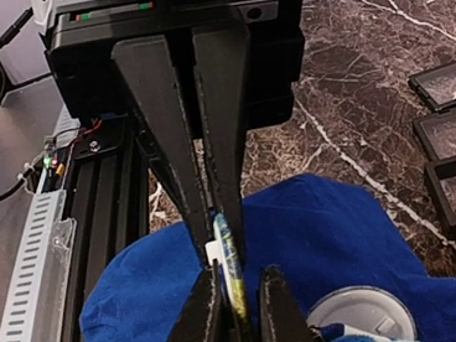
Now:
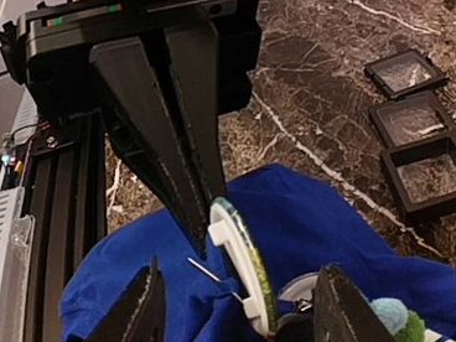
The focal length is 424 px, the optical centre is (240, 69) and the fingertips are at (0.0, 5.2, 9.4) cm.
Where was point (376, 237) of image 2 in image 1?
[410, 255]
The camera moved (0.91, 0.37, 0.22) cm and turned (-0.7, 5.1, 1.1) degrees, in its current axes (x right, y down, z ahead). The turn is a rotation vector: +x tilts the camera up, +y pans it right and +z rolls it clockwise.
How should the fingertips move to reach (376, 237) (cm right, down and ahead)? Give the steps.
In image 1: (410, 255)
Lens distortion: too large to triangulate
Depth by eye ≈ 24.8 cm
Right of the camera ≈ 8.7 cm
Down from the camera ≈ 10.7 cm
Offset = (right, down, depth) - fingertips = (8.7, 10.7, 24.8) - (0.0, 5.2, 9.4) = (8.7, 5.5, 15.4) cm
Between the fingers? no
